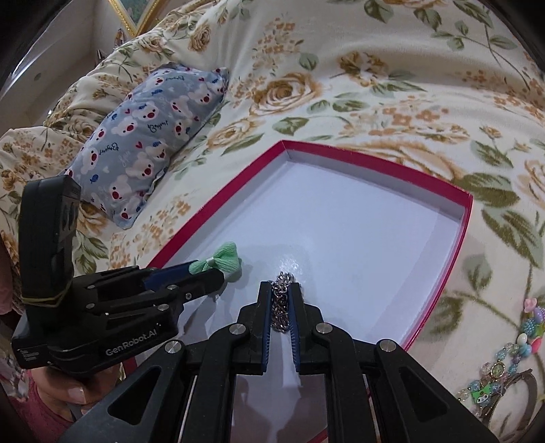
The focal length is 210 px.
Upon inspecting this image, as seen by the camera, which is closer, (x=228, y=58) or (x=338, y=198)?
(x=338, y=198)

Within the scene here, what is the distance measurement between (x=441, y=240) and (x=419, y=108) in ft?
0.803

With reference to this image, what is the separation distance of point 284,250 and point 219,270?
0.057 meters

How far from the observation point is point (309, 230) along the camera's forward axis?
0.176 m

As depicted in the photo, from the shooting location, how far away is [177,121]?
469 millimetres

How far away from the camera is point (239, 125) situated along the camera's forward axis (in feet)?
1.459

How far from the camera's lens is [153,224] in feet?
1.161

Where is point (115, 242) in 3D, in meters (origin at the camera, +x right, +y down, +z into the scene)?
(-0.376, 0.020, 0.383)

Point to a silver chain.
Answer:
[281, 303]

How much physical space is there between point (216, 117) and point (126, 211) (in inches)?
14.06

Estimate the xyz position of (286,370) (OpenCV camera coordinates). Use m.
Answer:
(0.007, 0.087, 0.114)

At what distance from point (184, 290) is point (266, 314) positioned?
0.073 m

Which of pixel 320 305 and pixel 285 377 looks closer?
pixel 285 377

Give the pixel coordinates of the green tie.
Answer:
(225, 257)

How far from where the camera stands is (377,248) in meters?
0.142

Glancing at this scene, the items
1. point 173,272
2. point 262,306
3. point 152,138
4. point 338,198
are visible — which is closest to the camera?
point 262,306

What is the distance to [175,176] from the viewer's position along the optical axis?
0.440 meters

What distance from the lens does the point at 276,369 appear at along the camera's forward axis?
0.382 ft

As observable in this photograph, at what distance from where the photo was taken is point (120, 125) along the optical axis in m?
0.375
